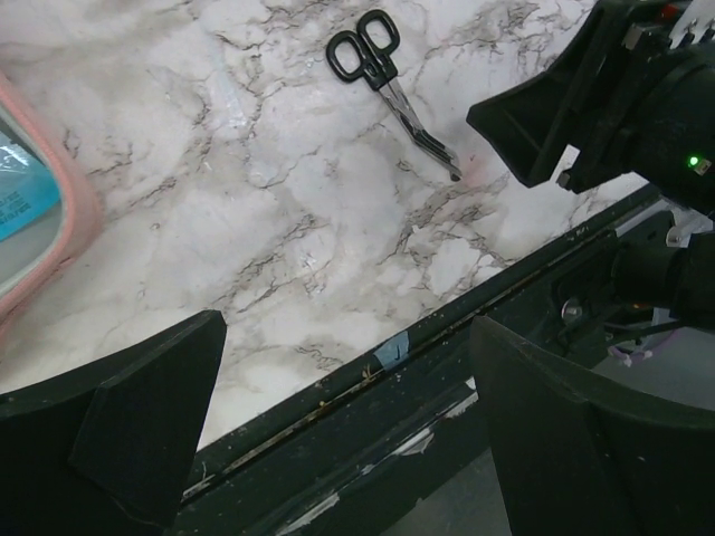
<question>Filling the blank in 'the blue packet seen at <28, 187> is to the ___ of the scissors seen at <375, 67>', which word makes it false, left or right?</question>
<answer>right</answer>
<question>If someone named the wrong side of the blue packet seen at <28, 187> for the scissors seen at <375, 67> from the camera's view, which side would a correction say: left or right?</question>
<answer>right</answer>
